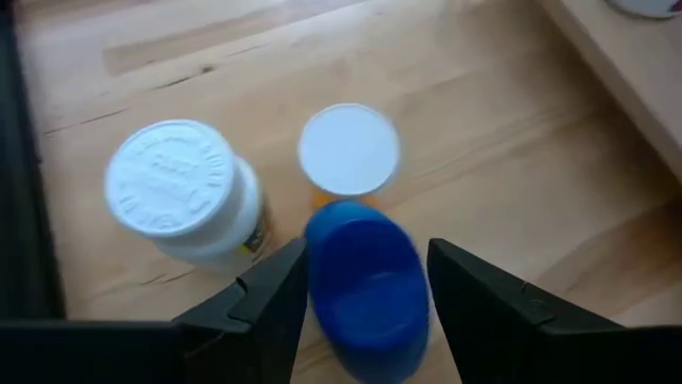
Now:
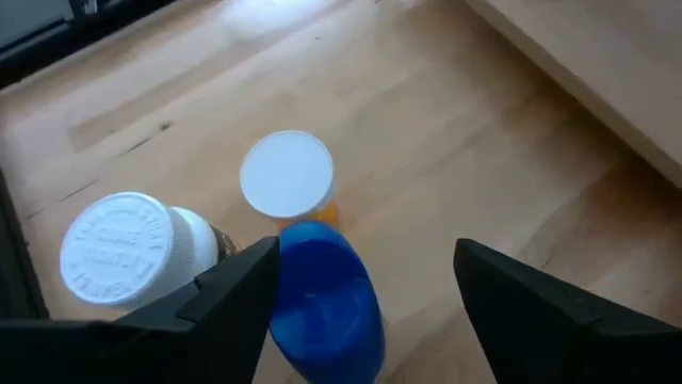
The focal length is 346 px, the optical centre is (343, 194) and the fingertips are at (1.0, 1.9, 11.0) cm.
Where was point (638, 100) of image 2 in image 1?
out of view
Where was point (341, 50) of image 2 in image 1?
[401, 31]
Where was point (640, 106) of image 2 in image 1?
out of view
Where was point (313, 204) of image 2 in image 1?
[374, 187]
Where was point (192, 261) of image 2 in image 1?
[238, 212]
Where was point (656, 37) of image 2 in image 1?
out of view
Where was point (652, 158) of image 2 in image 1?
out of view
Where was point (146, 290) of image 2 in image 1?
[198, 228]
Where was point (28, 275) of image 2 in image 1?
[37, 192]
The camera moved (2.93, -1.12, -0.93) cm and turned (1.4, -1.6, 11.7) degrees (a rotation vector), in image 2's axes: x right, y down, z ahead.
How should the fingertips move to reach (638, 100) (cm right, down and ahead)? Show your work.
In image 1: out of view, so can't triangulate
Estimated depth ≈ 20.0 cm
Right of the camera ≈ 17.3 cm
Down from the camera ≈ -5.5 cm
From the fingertips = (right, down, depth) - fingertips = (17.3, -5.5, 20.0) - (1.0, 1.9, 11.0) = (16.3, -7.4, 9.0) cm
Is that point where the fingertips would close? no
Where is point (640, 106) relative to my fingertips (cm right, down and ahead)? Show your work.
In image 1: out of view, so can't triangulate
Estimated depth ≈ 19.9 cm
Right of the camera ≈ 17.4 cm
Down from the camera ≈ -5.2 cm
From the fingertips = (right, down, depth) - fingertips = (17.4, -5.2, 19.9) - (1.0, 1.9, 11.0) = (16.4, -7.1, 8.9) cm
Is that point where the fingertips would close? no
